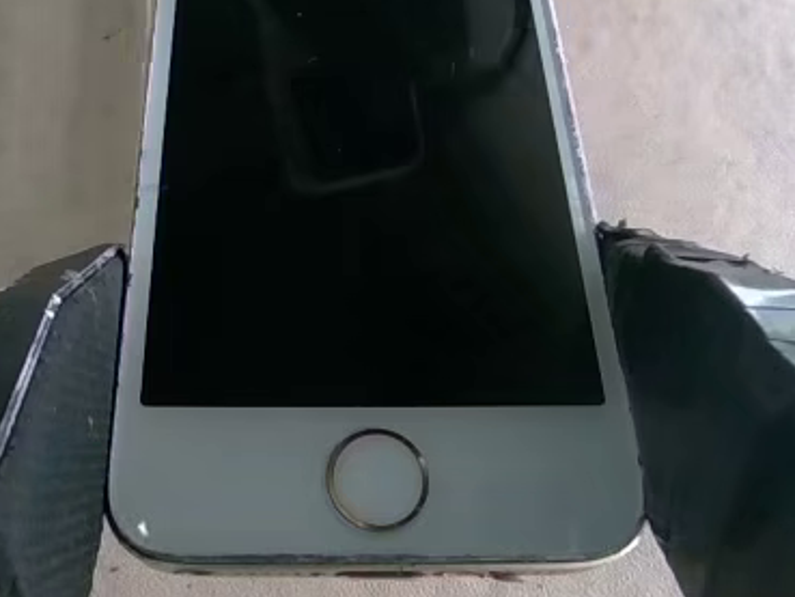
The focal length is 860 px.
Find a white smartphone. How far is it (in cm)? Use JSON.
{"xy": [369, 373], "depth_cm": 9.2}
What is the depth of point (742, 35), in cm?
16.7
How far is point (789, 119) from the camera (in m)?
0.160
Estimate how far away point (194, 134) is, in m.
0.108
